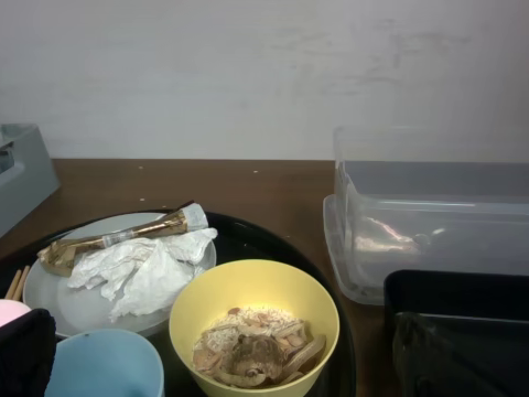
How far ahead of your fingertips is the blue cup at pixel (107, 366), counting only the way the gripper faces (centimetres)? Number only. 7.8
The gripper needs to line up with the blue cup at pixel (107, 366); what side-to-side move does that take (centimetres)? Number only. Positive means right. -6.9
Tell me whether the blue cup at pixel (107, 366) is above or below the gripper axis in the wrist view, and how far. Use centimetres. Number only. Positive means down. +10.7
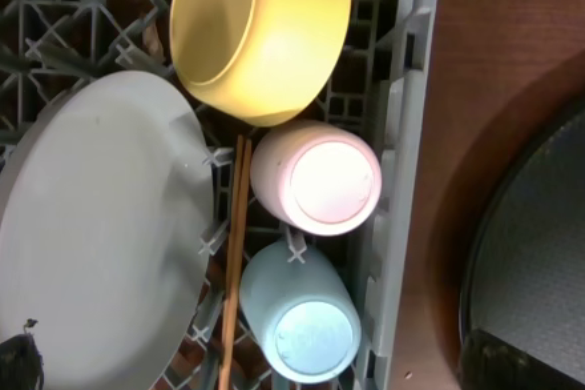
How far ahead of your fingertips is the pink cup at pixel (319, 183), counting only the way the gripper faces (centimetres)? Number only. 14.1
The gripper needs to line up with the pink cup at pixel (319, 183); what side-to-side move does that take (centimetres)? Number only. Count right as positive. +3.6
Tell me whether the yellow bowl at pixel (259, 29) is above or below the gripper axis in the wrist view, and how far. Use centimetres. Number only. Use signs: + is down. -5.6
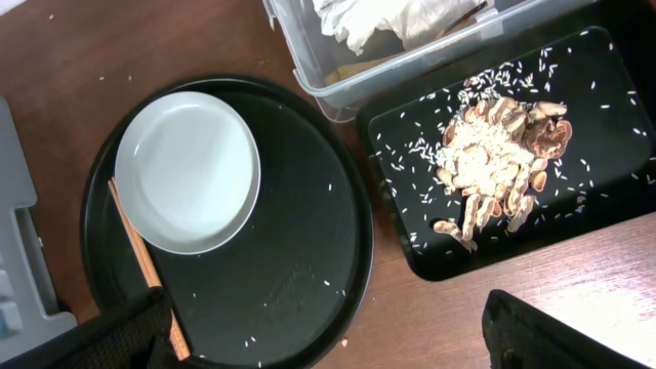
How far ahead of your fingertips is the black rectangular tray at pixel (574, 205), counting only the way the gripper faces (centimetres)? Number only. 21.5
The gripper needs to line up with the black rectangular tray at pixel (574, 205); what side-to-side move does that take (centimetres)? Number only. Count right as positive. +24.3
